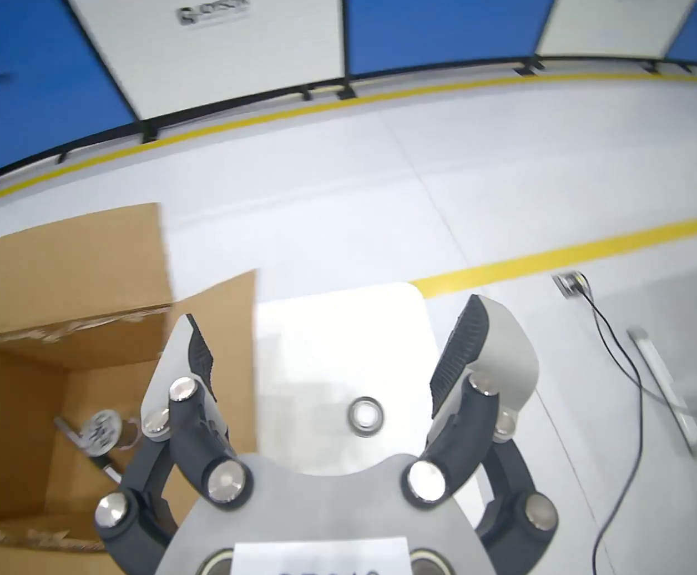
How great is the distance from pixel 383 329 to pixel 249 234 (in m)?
1.11

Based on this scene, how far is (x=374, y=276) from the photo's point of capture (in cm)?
119.0

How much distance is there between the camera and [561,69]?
2161 mm

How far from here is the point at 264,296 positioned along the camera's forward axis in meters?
1.16

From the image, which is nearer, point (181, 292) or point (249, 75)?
point (181, 292)

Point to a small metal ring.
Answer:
(365,414)

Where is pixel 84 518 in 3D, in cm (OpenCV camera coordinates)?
(-36.0, 31.4, 31.5)

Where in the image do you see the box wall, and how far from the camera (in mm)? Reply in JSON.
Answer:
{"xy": [75, 304], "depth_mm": 281}

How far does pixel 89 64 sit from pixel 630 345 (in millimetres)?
3101

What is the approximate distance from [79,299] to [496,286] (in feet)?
4.23

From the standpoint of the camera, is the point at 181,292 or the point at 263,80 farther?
the point at 263,80

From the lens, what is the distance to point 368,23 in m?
1.64

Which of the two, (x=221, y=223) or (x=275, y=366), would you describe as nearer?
(x=275, y=366)

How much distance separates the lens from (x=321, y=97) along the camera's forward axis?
6.444ft

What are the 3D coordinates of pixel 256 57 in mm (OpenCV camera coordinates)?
(-598, -1480, 1660)

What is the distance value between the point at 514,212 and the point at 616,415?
0.95 m

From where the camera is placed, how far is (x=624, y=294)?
1.11 meters

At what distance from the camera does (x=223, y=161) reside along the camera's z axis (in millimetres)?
1639

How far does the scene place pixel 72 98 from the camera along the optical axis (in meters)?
1.51
